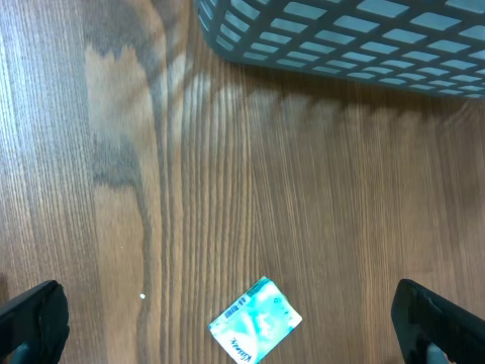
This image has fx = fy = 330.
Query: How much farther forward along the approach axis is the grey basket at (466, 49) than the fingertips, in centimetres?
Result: around 16.6 cm
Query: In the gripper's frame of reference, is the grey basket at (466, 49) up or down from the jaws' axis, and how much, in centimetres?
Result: up by 5.7 cm
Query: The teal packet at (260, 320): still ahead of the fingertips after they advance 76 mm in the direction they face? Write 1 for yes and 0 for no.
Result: 1
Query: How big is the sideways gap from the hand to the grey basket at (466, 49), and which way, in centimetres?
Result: right by 15.9 cm
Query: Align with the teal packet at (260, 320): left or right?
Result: right
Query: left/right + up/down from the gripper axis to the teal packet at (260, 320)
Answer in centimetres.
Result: right by 2.8 cm and down by 17.8 cm
